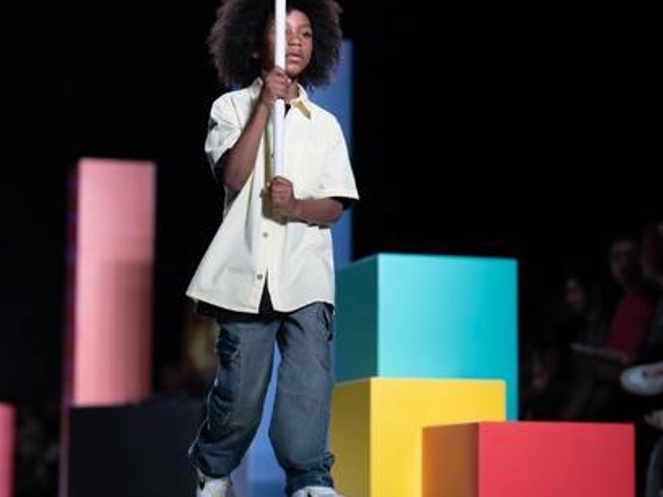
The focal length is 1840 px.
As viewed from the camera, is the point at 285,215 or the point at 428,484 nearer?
the point at 285,215

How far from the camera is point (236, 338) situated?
3.77 meters

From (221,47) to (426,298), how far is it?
176cm

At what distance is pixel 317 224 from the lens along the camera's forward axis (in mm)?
3799

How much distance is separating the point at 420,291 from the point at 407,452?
2.02 feet

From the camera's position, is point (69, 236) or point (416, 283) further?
point (69, 236)

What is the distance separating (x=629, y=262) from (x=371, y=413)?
211 cm

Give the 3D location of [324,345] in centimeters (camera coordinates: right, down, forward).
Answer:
(-2, 20, 377)

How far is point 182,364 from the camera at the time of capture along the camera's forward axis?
13.1 m

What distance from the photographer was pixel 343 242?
7174 mm

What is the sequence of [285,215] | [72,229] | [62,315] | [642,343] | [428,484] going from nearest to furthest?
[285,215] < [428,484] < [642,343] < [72,229] < [62,315]

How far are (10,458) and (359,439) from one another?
871 centimetres

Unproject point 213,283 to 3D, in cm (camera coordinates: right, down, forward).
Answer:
(-24, 7, 373)

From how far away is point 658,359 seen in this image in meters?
6.35

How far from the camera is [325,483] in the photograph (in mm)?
3756

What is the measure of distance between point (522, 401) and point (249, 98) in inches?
169

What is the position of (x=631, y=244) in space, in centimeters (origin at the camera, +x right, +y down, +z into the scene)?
(116, -2, 712)

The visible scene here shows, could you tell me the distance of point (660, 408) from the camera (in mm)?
6594

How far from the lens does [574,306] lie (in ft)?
24.9

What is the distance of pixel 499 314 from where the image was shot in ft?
19.1

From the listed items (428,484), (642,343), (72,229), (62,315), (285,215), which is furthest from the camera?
(62,315)

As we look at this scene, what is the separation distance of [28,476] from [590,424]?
956 centimetres

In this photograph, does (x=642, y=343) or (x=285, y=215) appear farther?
(x=642, y=343)
